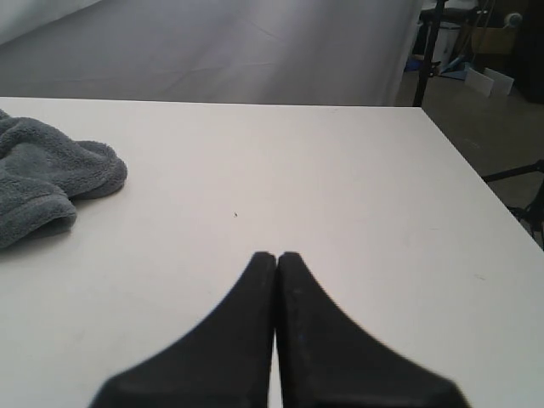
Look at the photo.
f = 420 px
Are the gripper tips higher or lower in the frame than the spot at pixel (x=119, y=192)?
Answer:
lower
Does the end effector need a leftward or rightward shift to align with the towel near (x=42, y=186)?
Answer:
left
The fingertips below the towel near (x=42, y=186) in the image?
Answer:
yes
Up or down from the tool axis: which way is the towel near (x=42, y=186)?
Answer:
down
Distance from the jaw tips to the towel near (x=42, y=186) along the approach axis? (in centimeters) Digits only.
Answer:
24.3
